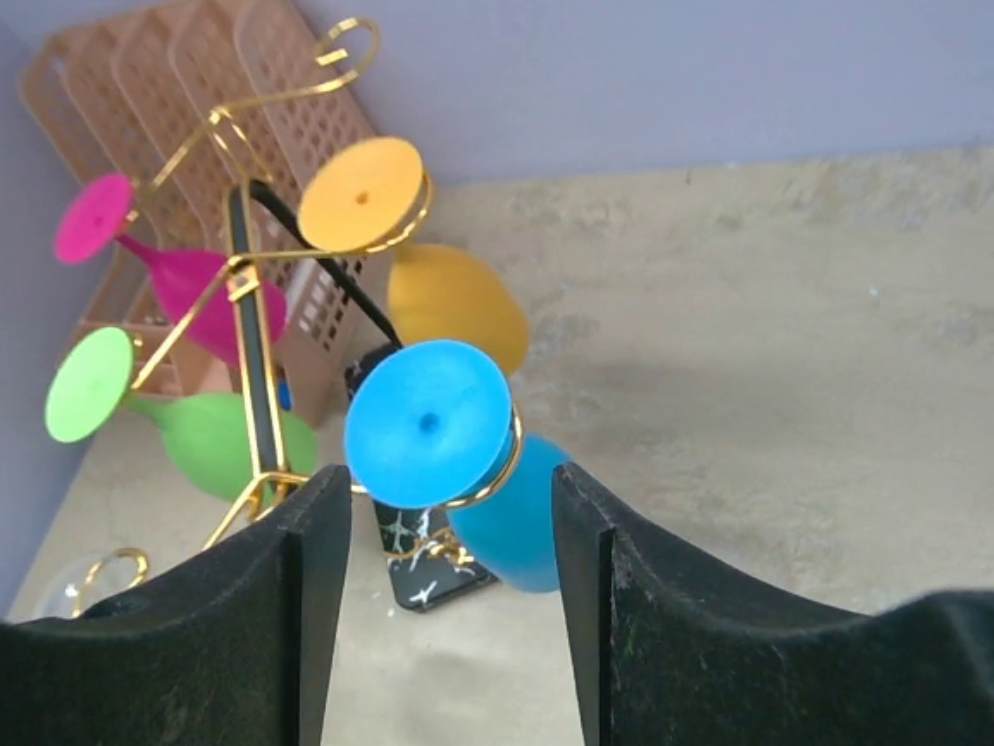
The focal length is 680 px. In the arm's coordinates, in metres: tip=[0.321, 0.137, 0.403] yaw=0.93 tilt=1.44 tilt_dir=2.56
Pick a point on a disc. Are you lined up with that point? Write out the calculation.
Disc: at (360, 197)
Spot straight below the gripper: (682, 699)
Error right in the picture ≈ -0.091 m
Error up in the picture ≈ 0.218 m
Picture right, in the arm's axes = (cos(yaw), sin(yaw)) = (cos(0.93), sin(0.93)) = (0.598, 0.802)
Picture up, in the arm's axes = (-sin(yaw), cos(yaw)) = (-0.802, 0.598)
Move = error right × picture right + error up × picture up = -0.091 × (0.598, 0.802) + 0.218 × (-0.802, 0.598) = (-0.229, 0.057) m
New position = tip + move = (0.321, 0.137) + (-0.229, 0.057) = (0.092, 0.194) m
Distance to move = √((-0.229)² + 0.057²) = 0.236 m
Lined up (within 0.02 m)? 0.236 ≥ 0.02, so no
